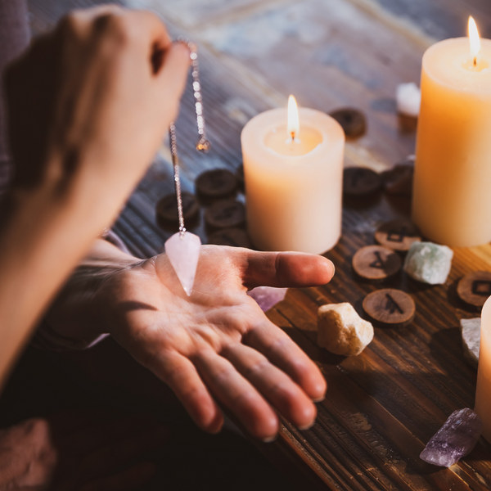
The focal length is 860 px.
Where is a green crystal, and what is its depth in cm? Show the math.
Location: (429, 263)
Endpoints: (406, 259), (451, 266)
Apparent span = √((451 - 406)² + (266 - 259)²) = 46 px
Real span ≈ 2.8 cm
Depth = focal length · real span / apparent span = 860 · 2.8 / 46 = 52.3 cm
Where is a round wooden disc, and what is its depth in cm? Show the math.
Location: (389, 307)
Endpoints: (363, 303), (415, 312)
Apparent span = √((415 - 363)² + (312 - 303)²) = 53 px
Real span ≈ 3.2 cm
Depth = focal length · real span / apparent span = 860 · 3.2 / 53 = 51.9 cm
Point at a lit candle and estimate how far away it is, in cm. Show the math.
Location: (293, 179)
Endpoints: (291, 96), (296, 250)
Apparent span = √((296 - 291)² + (250 - 96)²) = 154 px
Real span ≈ 9.7 cm
Depth = focal length · real span / apparent span = 860 · 9.7 / 154 = 54.2 cm
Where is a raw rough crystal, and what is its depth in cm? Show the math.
Location: (453, 439)
Endpoints: (429, 463), (476, 414)
Apparent span = √((476 - 429)² + (463 - 414)²) = 68 px
Real span ≈ 3.6 cm
Depth = focal length · real span / apparent span = 860 · 3.6 / 68 = 45.5 cm
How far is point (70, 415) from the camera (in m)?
0.547
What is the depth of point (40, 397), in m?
0.582
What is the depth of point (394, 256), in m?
0.549
